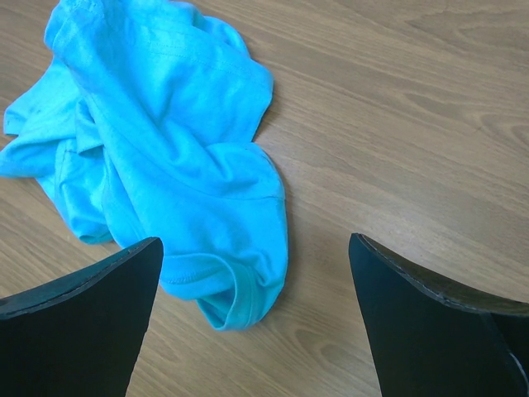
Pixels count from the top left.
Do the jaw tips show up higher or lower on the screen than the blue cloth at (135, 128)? In the image, the jaw tips appear lower than the blue cloth at (135, 128).
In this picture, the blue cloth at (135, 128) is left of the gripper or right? Left, no doubt.
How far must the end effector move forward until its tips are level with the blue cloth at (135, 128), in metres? Approximately 0.11 metres.
